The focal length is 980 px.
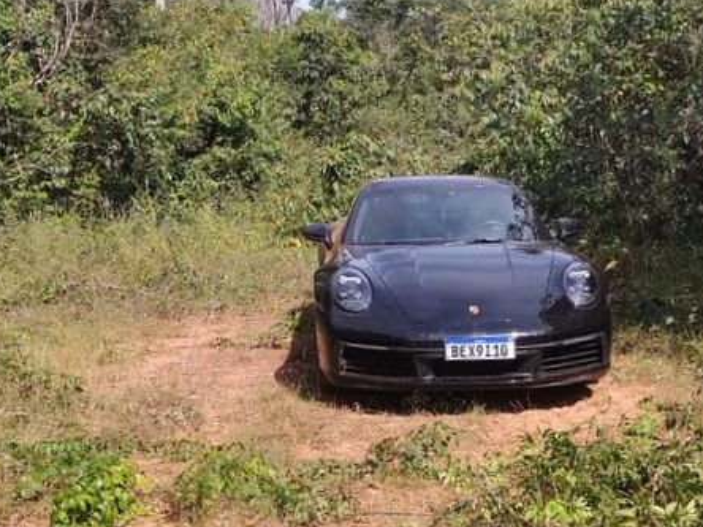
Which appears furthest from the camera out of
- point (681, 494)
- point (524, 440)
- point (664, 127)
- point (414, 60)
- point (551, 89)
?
point (414, 60)

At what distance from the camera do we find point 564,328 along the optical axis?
5166 millimetres

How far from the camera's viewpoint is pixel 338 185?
38.8 feet

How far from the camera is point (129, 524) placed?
4.04m

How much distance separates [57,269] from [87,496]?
491 centimetres

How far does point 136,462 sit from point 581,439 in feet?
6.92

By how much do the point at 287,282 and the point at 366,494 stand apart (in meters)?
4.67

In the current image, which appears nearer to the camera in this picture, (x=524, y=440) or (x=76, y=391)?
(x=524, y=440)

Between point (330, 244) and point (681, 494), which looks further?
point (330, 244)

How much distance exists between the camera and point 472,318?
16.7ft

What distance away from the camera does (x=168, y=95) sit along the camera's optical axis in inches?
467

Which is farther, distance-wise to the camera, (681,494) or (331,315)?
(331,315)

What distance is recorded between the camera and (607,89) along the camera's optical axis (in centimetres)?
890

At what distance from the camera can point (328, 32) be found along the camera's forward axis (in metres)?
16.2

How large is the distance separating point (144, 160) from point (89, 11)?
14.3 feet

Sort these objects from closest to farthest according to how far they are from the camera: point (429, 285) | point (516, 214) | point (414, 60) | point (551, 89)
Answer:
point (429, 285) → point (516, 214) → point (551, 89) → point (414, 60)

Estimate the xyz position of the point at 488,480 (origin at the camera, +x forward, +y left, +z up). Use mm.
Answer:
(4076, -575, -907)

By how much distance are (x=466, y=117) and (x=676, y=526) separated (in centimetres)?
1126

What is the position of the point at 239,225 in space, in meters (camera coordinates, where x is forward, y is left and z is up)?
(11.00, 1.20, 0.42)

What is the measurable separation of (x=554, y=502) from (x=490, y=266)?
7.00ft

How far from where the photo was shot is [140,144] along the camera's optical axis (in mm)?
11265

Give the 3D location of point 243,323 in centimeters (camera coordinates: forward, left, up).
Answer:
(771, 82, -46)

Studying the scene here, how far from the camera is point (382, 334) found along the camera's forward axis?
16.8ft
